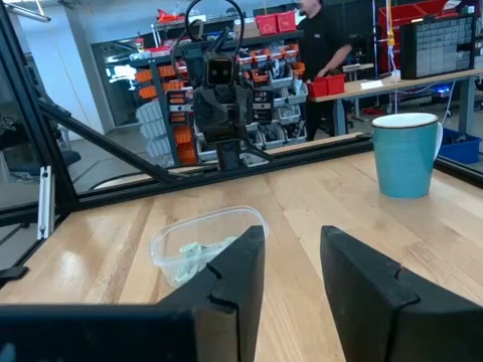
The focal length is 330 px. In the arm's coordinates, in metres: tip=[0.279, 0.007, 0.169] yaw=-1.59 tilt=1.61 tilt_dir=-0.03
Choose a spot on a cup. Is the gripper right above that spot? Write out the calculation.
Cup: pixel (409, 132)
Where the gripper would land: below the image
Gap right in the image ≈ 0.197 m
Gap up in the image ≈ 0.366 m
Image right, in the arm's axes = (cos(yaw), sin(yaw)) = (cos(-1.59), sin(-1.59)) = (-0.019, -1.000)
Image up, in the arm's axes = (-sin(yaw), cos(yaw)) = (1.000, -0.019)
Move = gap right * image right + gap up * image up = 0.197 * (-0.019, -1.000) + 0.366 * (1.000, -0.019) = (0.362, -0.204) m
Goal = tip + move = (0.279, 0.007) + (0.362, -0.204) = (0.641, -0.197) m
Length of the move = sqrt(0.362^2 + (-0.204)^2) = 0.416 m
Lined up (within 0.02 m)? 0.416 >= 0.02, so no
